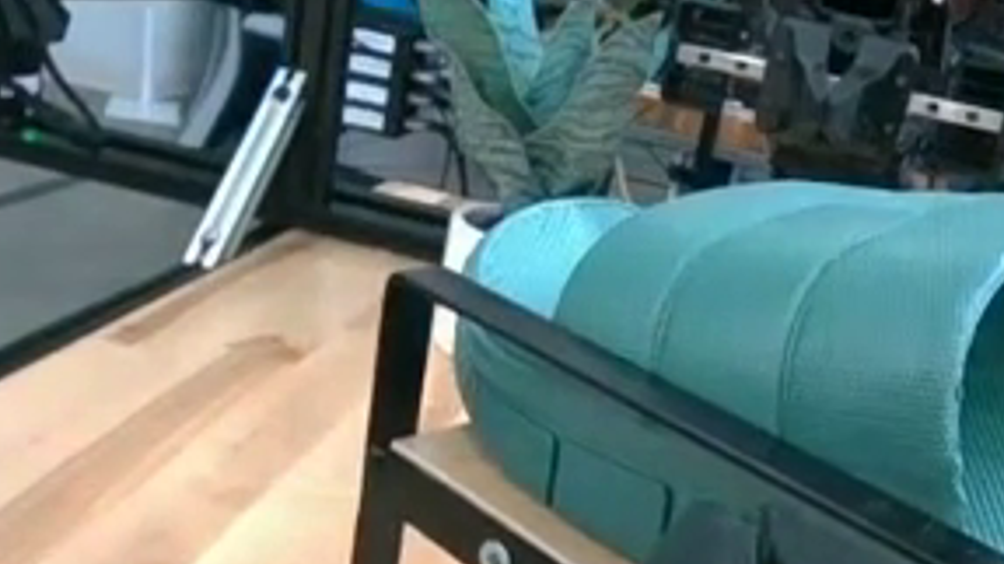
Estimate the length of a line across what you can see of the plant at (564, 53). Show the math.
Real size ≈ 10.8 cm
Edge pixels: (449, 75), (655, 36)
Size in the image = √((655 - 449)² + (75 - 36)²) = 210 px
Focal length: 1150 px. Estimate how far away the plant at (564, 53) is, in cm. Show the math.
Distance from the camera = focal length × real size / size in the image = 1150 × 10.8 / 210 = 59.1 cm
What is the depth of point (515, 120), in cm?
59.4
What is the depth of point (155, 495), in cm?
44.2
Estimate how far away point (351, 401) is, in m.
0.559
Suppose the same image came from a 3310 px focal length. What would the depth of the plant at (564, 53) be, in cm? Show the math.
Distance from the camera = focal length × real size / size in the image = 3310 × 10.8 / 210 = 170.2 cm
